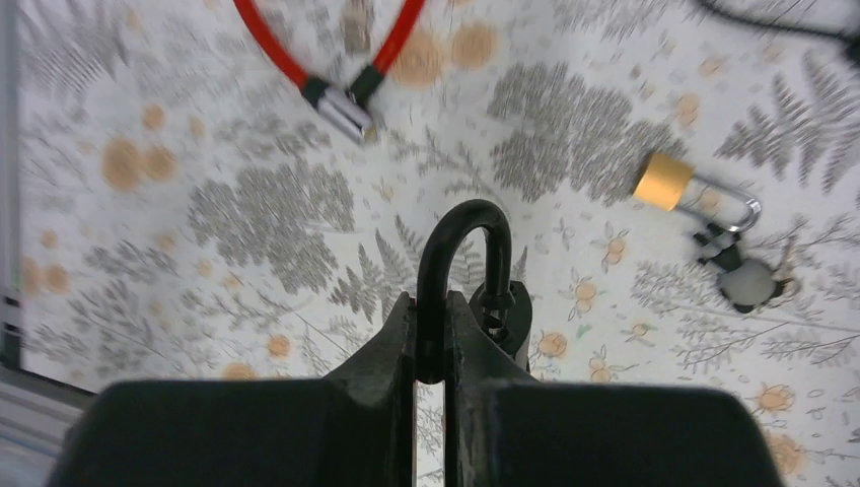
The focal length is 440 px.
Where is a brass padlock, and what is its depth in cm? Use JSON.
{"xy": [667, 177], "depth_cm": 26.3}
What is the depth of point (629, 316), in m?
0.29
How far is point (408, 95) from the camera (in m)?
0.31
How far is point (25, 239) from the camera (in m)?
0.43
